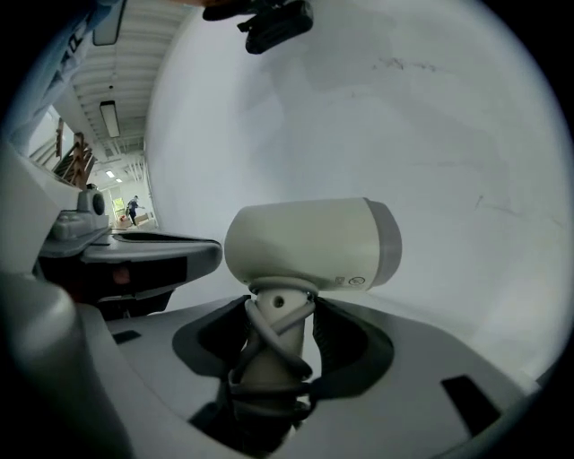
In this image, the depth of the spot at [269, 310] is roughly 0.078 m.
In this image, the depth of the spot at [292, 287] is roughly 0.080 m.
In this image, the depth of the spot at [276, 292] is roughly 0.081 m.
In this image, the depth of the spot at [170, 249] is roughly 0.074 m.
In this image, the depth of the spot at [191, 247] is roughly 0.090 m.
